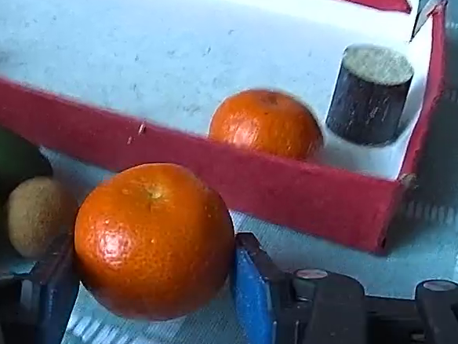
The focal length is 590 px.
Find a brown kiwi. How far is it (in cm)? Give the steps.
Pixel: (41, 215)
Opposite edges: (26, 258), (50, 177)
Span in the image = √((50 - 26)² + (258 - 177)²) = 84 px
Actual span ≈ 2.8 cm
Depth = focal length × actual span / span in the image = 590 × 2.8 / 84 = 19.7 cm
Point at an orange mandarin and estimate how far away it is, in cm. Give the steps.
Pixel: (153, 239)
Opposite edges: (73, 241), (234, 241)
Span in the image = 234 - 73 = 161 px
Actual span ≈ 3.6 cm
Depth = focal length × actual span / span in the image = 590 × 3.6 / 161 = 13.2 cm
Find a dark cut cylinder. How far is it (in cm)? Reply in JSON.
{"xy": [368, 94], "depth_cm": 23.6}
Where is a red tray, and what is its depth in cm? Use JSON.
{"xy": [285, 181], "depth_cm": 19.5}
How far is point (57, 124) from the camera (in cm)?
22.4
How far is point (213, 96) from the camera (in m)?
0.280
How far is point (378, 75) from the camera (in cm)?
23.6
